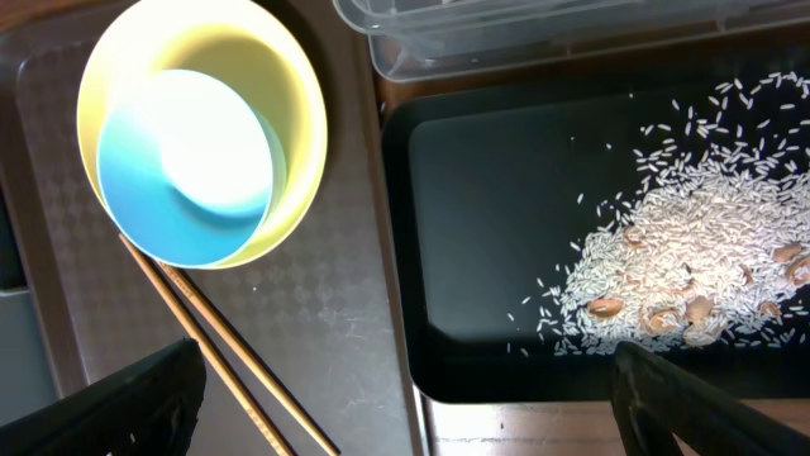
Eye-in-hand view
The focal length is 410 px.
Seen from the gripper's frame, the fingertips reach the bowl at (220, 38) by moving 126 mm left, 72 mm up and 236 mm forward.
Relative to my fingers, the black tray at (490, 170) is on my right.
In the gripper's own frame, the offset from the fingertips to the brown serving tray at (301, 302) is 74 mm left, 105 mm down and 180 mm forward.
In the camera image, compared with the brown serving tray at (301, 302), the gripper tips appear lower.
